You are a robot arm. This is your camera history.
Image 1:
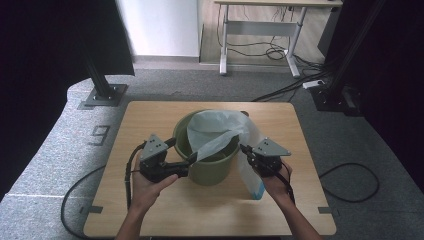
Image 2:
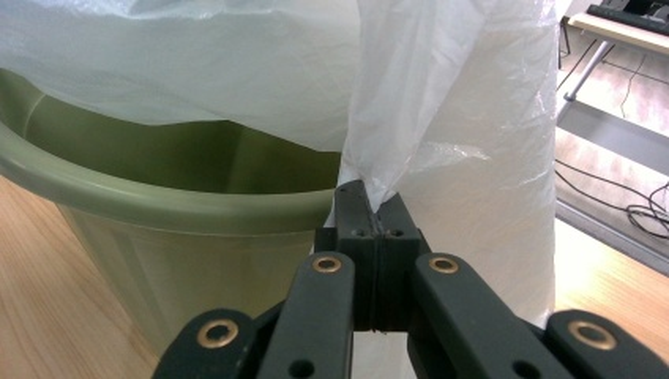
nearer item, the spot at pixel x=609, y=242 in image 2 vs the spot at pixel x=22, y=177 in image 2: the spot at pixel x=22, y=177 in image 2
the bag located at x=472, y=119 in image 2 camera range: 0.113 meters
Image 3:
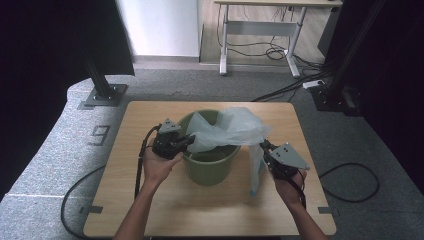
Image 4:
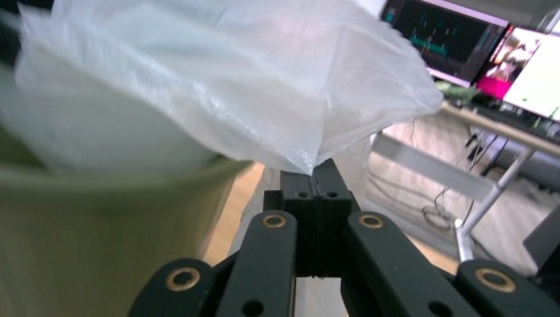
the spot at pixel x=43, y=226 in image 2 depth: 0.306 meters
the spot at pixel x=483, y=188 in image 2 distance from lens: 0.122 meters
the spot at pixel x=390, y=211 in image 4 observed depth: 1.802 meters
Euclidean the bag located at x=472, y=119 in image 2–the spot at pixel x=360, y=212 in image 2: 0.054 meters
